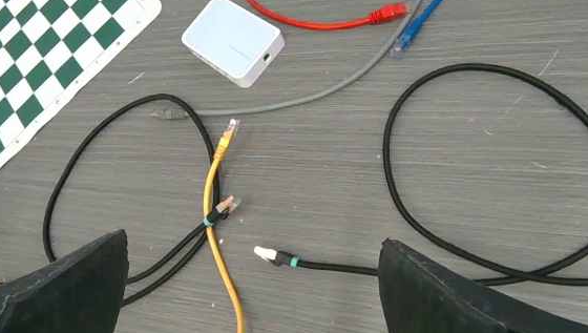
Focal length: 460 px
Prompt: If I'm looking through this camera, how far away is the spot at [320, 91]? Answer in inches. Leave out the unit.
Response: 18.6

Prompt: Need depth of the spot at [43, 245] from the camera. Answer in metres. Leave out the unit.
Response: 0.498

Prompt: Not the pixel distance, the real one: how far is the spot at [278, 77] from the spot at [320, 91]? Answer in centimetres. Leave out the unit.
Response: 5.1

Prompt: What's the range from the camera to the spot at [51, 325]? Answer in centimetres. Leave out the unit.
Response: 9.2

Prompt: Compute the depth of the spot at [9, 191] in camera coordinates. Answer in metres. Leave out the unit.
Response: 0.544

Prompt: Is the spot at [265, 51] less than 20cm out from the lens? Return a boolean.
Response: false

